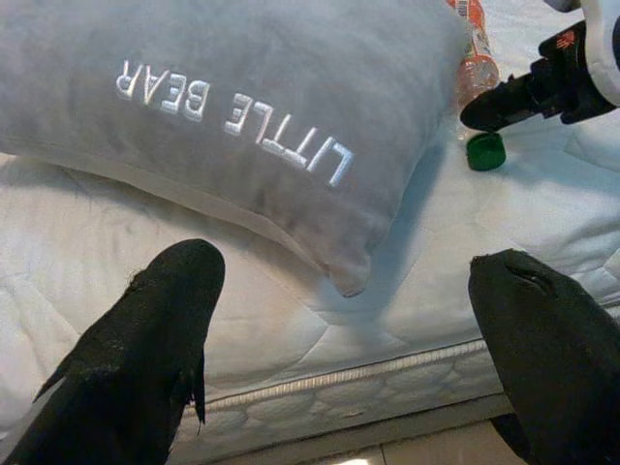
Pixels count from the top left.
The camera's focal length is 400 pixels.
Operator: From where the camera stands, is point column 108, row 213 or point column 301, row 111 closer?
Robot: point column 301, row 111
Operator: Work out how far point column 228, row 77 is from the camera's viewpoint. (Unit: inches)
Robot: 8.8 inches
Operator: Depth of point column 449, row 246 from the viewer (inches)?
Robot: 12.4 inches
